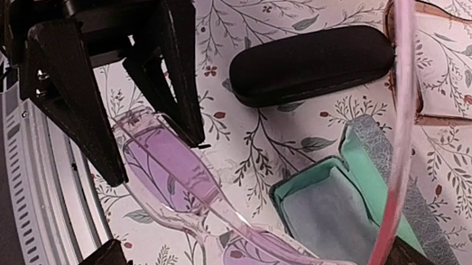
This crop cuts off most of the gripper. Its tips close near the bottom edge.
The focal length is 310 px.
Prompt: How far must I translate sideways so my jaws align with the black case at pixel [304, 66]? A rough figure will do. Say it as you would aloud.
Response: Right five centimetres.

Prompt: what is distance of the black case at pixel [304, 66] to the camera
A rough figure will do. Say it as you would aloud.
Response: Twenty-seven centimetres.

